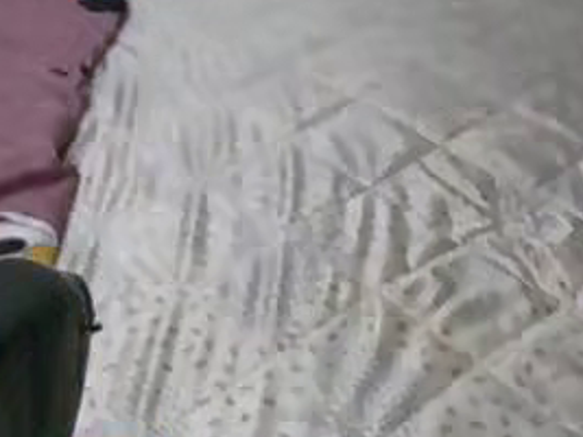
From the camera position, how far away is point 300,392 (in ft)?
1.864

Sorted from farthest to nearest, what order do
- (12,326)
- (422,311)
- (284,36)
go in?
1. (284,36)
2. (422,311)
3. (12,326)

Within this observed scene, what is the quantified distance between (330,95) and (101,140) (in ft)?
0.705

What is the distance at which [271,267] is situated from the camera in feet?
2.152

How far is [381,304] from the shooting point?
63.0 cm

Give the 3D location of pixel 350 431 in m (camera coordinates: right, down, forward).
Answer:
(0.036, 0.131, 0.545)

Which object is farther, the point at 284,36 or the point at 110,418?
the point at 284,36

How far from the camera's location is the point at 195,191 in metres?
0.722

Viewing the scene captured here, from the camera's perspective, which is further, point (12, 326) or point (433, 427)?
point (433, 427)

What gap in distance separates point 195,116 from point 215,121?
0.063ft

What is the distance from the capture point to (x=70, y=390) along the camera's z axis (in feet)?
0.318

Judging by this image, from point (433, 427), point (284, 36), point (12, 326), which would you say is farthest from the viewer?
point (284, 36)

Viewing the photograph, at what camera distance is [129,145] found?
768 mm

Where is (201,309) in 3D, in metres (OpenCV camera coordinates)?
(-0.062, 0.063, 0.623)

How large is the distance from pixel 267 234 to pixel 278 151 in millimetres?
109

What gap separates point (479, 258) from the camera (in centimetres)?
67.0

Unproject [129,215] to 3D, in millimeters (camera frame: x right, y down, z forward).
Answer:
(-126, -2, 699)

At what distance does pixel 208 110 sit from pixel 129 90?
8.0 cm

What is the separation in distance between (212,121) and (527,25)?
14.90 inches

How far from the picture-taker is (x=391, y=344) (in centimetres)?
60.1

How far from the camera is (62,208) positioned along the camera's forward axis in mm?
690

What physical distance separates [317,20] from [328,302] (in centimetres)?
41.7

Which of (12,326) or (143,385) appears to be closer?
(12,326)
